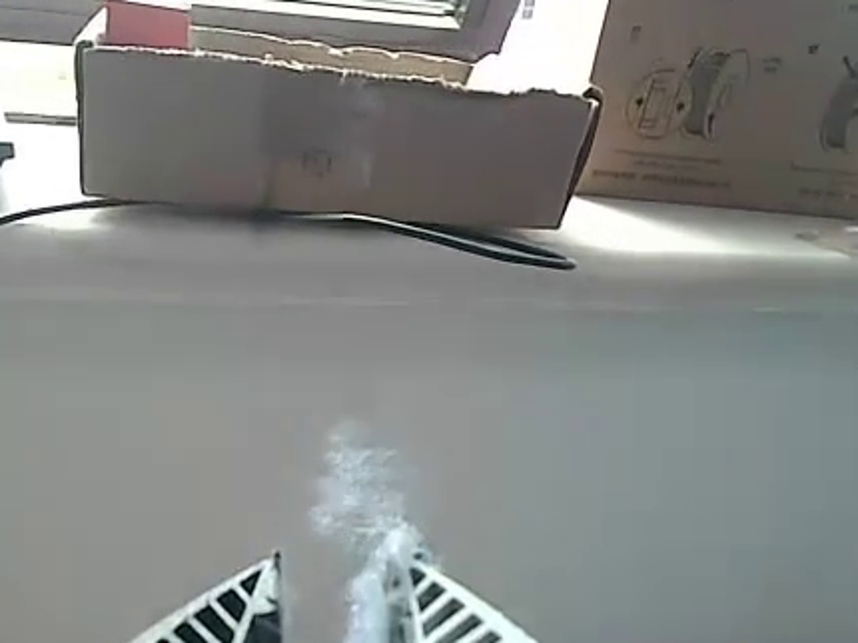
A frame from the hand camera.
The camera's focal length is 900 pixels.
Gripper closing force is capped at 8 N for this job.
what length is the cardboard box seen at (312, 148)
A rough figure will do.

0.18 m

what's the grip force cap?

8 N

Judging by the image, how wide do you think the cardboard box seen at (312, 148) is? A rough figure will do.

0.05 m

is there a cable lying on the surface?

Yes, a dark cable runs along the front of the open box.

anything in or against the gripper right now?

There's a whitish, wispy, translucent material at the right finger, but I can't tell if it's actually gripped.

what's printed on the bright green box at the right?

The box at the right is brown, not green, and it has dark line drawings and text printed on it.

